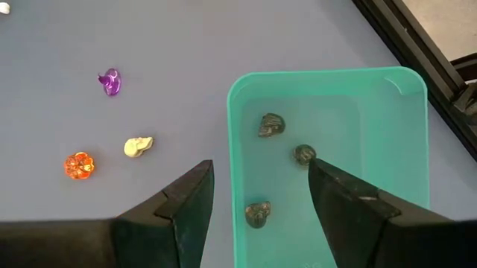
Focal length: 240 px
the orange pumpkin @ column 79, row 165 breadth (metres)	0.026
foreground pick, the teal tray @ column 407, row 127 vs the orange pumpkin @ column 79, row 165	teal tray
